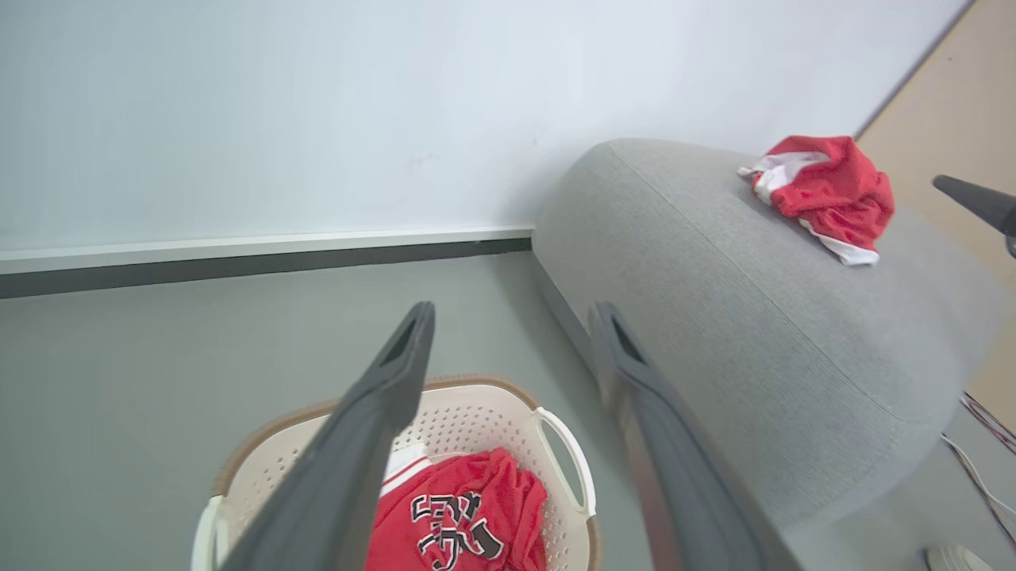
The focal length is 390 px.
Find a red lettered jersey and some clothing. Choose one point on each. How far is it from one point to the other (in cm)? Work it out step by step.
Red lettered jersey: pixel (460, 518), depth ≈ 40.0 cm
Clothing: pixel (816, 179), depth ≈ 48.7 cm
Gap across the image ≈ 59.5 cm
Depth gap = 48.7 - 40.0 = 8.7 cm
Distance = sqrt(gap across the image^2 + depth gap^2) = sqrt(59.5^2 + 8.7^2) = 60.1 cm
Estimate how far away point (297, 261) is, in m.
0.608
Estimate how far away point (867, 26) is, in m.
0.876
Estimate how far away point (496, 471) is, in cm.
43.0
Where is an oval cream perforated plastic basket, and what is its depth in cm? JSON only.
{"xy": [478, 415], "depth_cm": 45.8}
